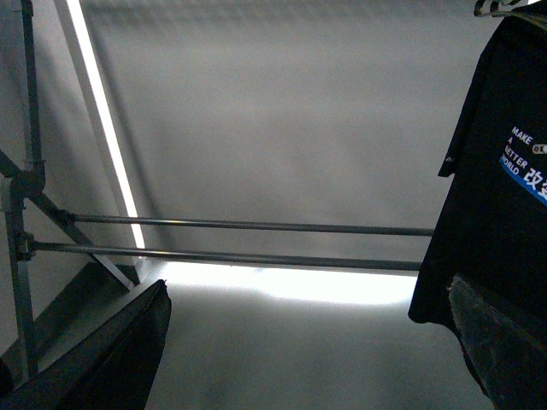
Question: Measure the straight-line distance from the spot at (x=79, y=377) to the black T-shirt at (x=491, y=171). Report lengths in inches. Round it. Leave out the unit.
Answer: 32

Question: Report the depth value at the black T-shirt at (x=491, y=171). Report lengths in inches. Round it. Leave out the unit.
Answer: 27

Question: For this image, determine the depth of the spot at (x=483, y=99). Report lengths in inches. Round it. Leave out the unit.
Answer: 26

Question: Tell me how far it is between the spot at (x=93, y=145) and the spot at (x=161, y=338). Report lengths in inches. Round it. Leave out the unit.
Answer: 59

